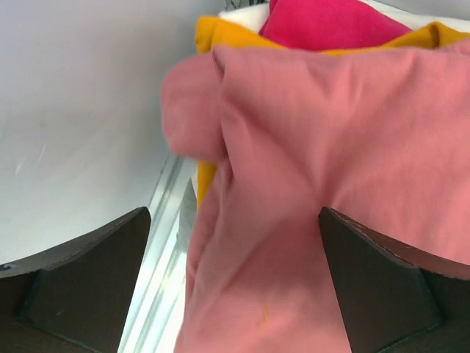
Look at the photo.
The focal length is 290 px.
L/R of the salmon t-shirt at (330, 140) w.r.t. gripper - Right.
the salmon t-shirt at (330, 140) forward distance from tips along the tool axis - 20 mm.
